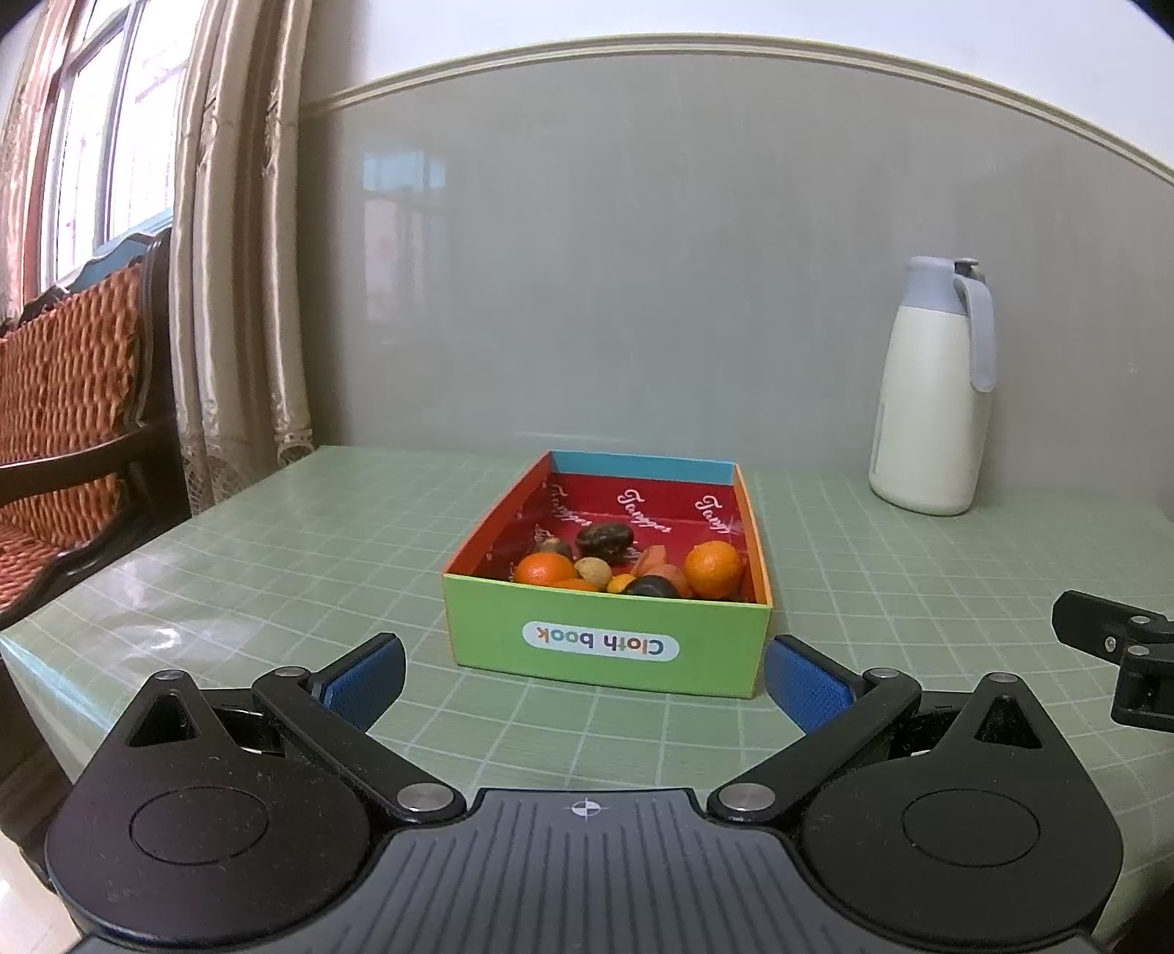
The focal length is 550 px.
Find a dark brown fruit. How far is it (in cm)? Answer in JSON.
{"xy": [605, 541], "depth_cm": 38.8}
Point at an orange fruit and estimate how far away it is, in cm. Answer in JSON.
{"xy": [540, 568], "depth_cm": 32.6}
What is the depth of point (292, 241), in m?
0.624
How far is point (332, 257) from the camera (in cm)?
67.9
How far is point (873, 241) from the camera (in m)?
0.525
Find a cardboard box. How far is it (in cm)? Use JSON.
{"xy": [698, 647], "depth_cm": 25.5}
